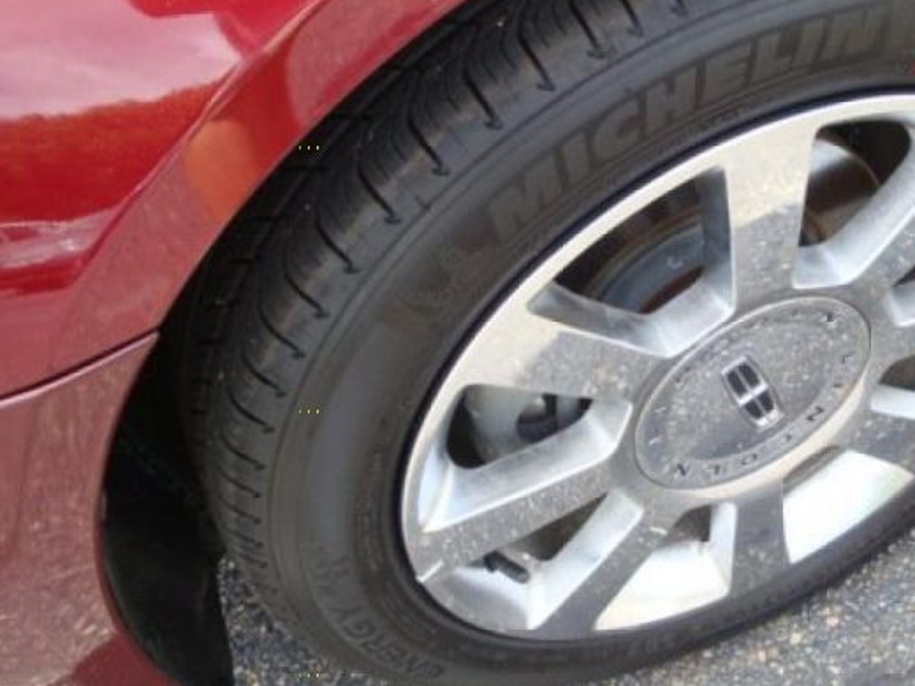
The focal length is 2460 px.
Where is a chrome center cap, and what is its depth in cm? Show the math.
Position in the image: (752, 393)
Edges: (641, 468), (861, 317)
Size in pixels = √((861 − 641)² + (468 − 317)²) = 267 px
True size ≈ 16.2 cm
Distance from the camera = focal length × true size ÷ size in pixels = 2460 × 16.2 ÷ 267 = 149.3 cm
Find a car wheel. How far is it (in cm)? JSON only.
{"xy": [673, 271], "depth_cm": 145.5}
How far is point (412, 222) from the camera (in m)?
1.289
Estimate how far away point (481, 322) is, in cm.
134.6
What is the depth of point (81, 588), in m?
1.390
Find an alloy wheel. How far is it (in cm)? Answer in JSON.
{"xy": [732, 368], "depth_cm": 146.8}
